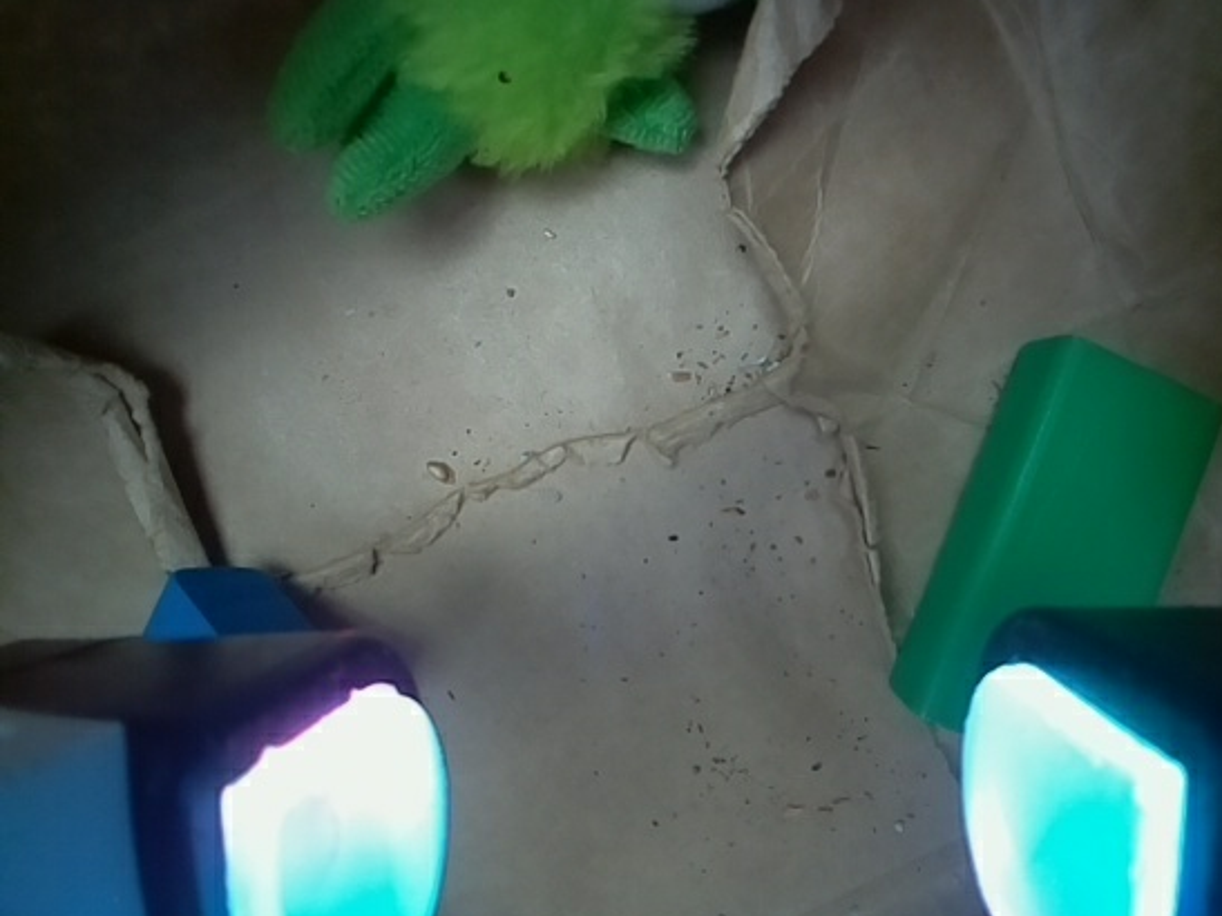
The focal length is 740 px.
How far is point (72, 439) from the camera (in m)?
0.14
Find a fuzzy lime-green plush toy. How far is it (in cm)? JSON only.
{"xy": [508, 30], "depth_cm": 10.5}
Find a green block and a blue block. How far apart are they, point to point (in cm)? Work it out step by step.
Green block: at (1089, 468), depth ~ 13.5 cm
Blue block: at (206, 602), depth ~ 12.0 cm
Offset in the image plane ~ 15.8 cm
Depth offset = 13.5 - 12.0 = 1.5 cm
Total distance = sqrt(offset in the image plane**2 + depth offset**2) = sqrt(15.8**2 + 1.5**2) = 15.9 cm
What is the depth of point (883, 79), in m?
0.15
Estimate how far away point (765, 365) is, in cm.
15.3
